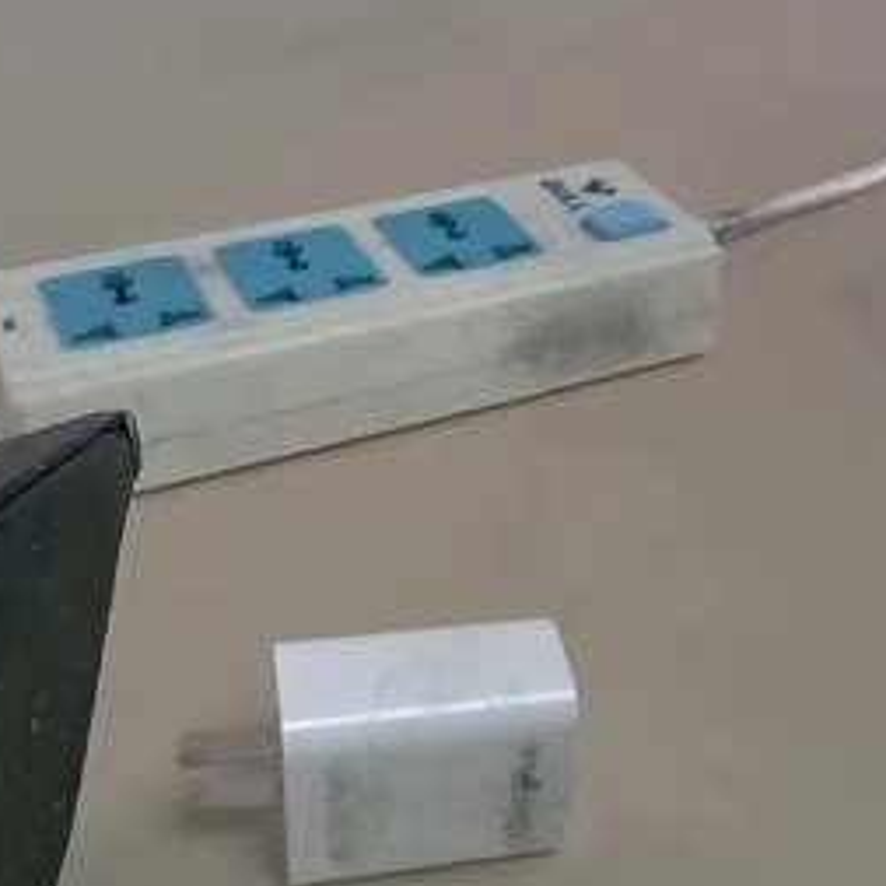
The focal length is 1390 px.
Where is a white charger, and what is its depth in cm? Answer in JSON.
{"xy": [425, 747], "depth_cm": 20.2}
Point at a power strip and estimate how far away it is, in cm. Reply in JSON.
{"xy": [253, 344], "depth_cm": 28.7}
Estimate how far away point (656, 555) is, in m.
0.276
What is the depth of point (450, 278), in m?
0.312
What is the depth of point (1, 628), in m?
0.075
